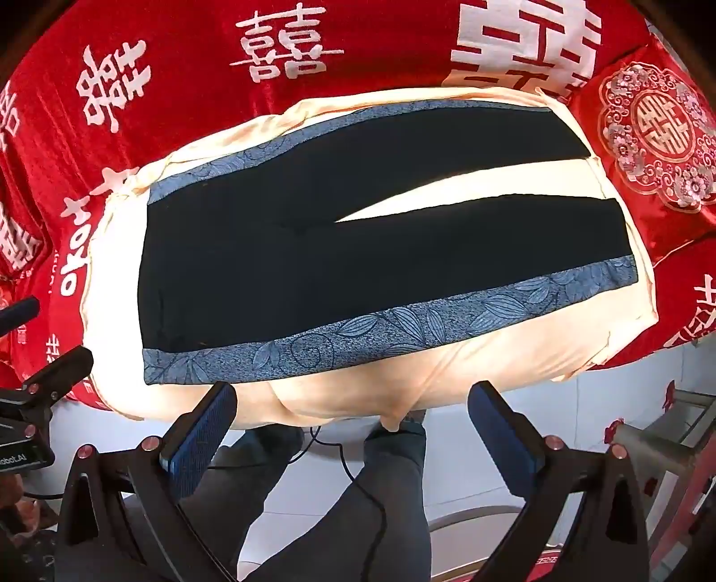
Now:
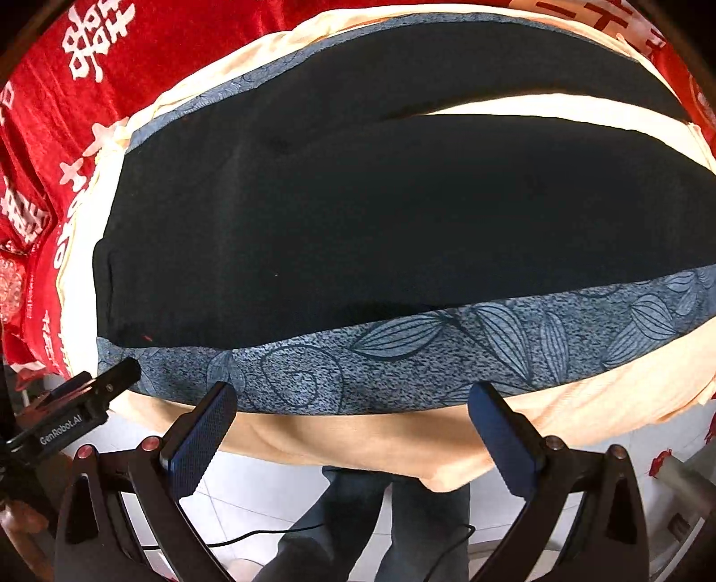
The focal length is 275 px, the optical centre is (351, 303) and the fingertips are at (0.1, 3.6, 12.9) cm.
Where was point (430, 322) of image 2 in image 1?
[372, 318]
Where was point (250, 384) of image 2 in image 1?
[282, 359]
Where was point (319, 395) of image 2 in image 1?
[321, 359]
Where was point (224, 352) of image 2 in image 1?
[268, 342]
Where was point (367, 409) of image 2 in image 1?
[346, 363]
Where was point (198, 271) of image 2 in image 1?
[243, 299]
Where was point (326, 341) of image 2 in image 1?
[325, 330]
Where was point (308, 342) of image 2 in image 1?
[316, 331]
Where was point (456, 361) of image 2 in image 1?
[386, 335]
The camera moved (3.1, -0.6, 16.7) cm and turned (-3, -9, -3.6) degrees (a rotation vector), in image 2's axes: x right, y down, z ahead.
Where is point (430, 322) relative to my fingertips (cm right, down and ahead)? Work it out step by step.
Same point in image 1: (372, 318)
Lens distortion: too large to triangulate
Depth ≈ 13.5 cm
Right of the camera = (x − centre x) × depth ÷ focal length = (430 − 351) × 13.5 ÷ 275 = 3.9 cm
Down from the camera = (y − centre y) × depth ÷ focal length = (322 − 303) × 13.5 ÷ 275 = 0.9 cm
From the fingertips = (right, down, depth) − fingertips = (3.9, 0.9, 13.5) − (0.1, 3.6, 12.9) = (3.8, -2.7, 0.6) cm
If I closed now, would that point be between the fingertips? no
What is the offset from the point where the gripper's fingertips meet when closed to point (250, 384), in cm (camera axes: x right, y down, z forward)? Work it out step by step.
Same point in image 1: (282, 359)
Lens distortion: small
Without the rotation = (282, 359) rotated by (3, 9, 3.6) degrees = (324, 340)
Parallax in x = 324 − 250 = 74 px
Pixels from centre = 324 − 351 = -27 px
Depth = (focal length × move right − pixels from centre × move ahead) ÷ parallax = (275 × 3.1 − (-27) × 16.7) ÷ 74 = (852.5 − (-450.9)) ÷ 74 = 1303.4 ÷ 74 = 17.6 cm
Right of the camera ≈ -7.0 cm
Down from the camera ≈ 5.7 cm
From the fingertips = (right, down, depth) − fingertips = (-7.0, 5.7, 17.6) − (0.1, 3.6, 12.9) = (-7.1, 2.1, 4.7) cm
If I closed now, would that point be between the fingertips? no
